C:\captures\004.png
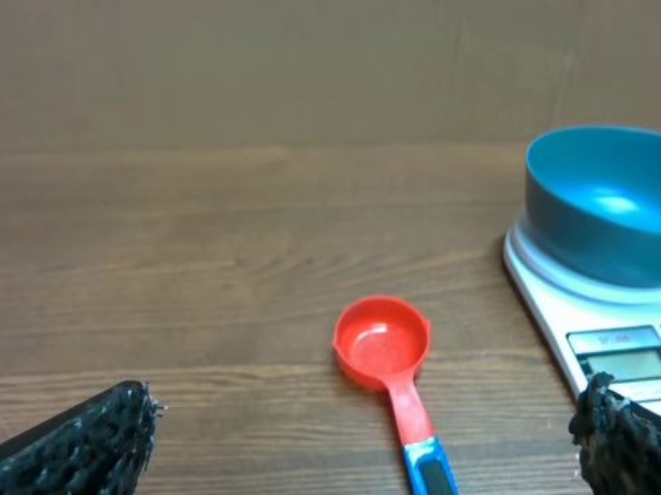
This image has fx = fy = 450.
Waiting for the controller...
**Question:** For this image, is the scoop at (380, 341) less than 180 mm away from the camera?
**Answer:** No

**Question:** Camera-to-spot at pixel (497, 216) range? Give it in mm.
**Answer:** Approximately 461 mm

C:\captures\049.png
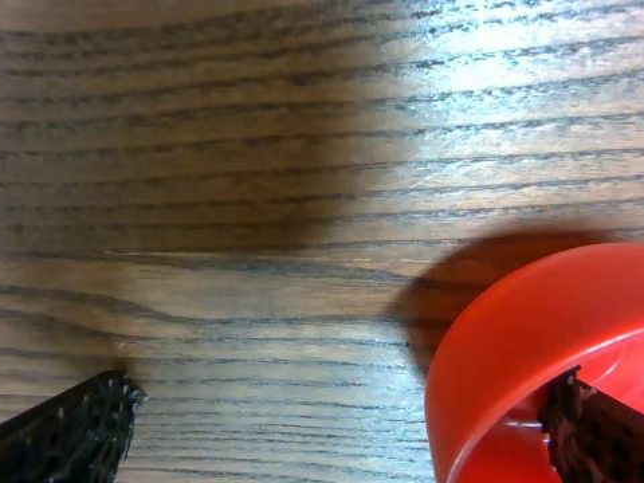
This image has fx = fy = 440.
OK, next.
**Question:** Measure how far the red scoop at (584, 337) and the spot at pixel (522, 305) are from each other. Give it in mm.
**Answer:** Approximately 12 mm

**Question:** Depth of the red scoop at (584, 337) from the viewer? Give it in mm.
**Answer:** Approximately 64 mm

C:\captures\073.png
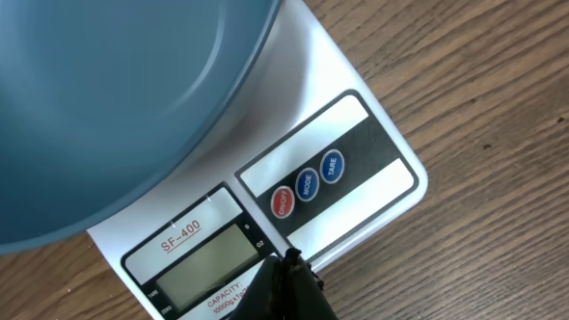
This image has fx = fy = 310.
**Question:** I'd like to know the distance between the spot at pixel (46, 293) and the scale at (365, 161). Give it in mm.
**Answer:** Approximately 199 mm

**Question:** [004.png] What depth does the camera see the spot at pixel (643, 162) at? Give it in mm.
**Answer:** Approximately 375 mm

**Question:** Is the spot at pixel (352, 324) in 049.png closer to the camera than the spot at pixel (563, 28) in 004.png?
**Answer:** Yes

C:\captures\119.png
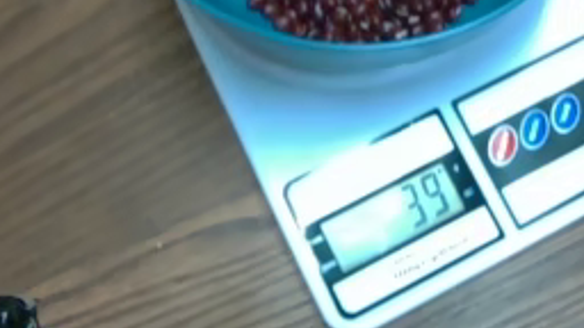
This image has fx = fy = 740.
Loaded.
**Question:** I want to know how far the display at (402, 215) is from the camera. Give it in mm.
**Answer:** Approximately 283 mm

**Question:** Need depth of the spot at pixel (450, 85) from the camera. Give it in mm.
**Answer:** Approximately 286 mm

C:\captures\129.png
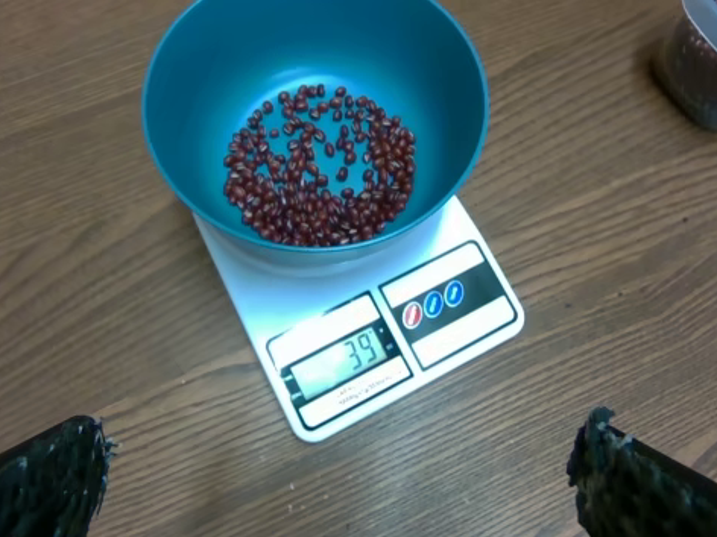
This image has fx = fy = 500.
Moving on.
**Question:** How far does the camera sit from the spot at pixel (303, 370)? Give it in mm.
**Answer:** Approximately 278 mm

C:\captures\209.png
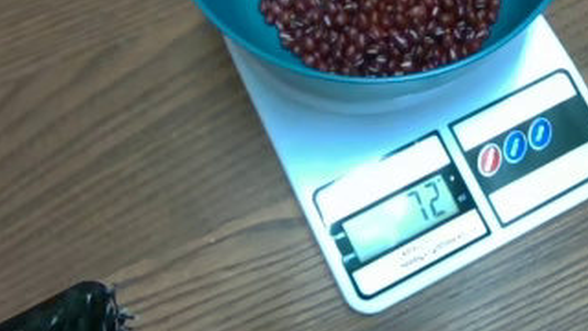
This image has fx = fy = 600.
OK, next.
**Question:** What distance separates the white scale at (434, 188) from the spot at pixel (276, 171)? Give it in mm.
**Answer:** Approximately 82 mm

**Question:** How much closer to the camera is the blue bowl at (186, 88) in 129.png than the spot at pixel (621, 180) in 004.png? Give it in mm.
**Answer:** 126 mm

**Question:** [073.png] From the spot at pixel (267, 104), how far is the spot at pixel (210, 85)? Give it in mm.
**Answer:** Approximately 28 mm

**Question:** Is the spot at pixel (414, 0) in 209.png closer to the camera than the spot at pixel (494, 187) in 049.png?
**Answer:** No

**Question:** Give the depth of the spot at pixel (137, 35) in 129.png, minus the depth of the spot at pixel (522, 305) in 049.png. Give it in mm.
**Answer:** 301 mm

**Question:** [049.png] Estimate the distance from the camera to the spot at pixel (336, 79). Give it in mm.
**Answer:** Approximately 74 mm

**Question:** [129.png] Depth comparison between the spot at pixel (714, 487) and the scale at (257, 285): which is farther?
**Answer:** The scale at (257, 285)

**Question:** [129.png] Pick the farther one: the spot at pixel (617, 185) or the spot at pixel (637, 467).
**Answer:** The spot at pixel (617, 185)

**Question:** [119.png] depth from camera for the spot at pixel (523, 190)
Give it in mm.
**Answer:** Approximately 280 mm

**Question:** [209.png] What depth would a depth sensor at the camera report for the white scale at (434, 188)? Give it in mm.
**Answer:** Approximately 280 mm

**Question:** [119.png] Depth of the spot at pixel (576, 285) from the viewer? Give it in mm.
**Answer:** Approximately 285 mm

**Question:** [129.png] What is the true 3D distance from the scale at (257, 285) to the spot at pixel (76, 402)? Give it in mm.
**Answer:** Approximately 126 mm

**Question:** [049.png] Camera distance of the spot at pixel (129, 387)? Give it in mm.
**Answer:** Approximately 97 mm

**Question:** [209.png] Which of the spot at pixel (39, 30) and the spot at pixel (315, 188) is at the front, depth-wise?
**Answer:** The spot at pixel (315, 188)

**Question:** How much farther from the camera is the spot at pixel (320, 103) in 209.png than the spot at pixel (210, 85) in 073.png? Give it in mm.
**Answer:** 157 mm

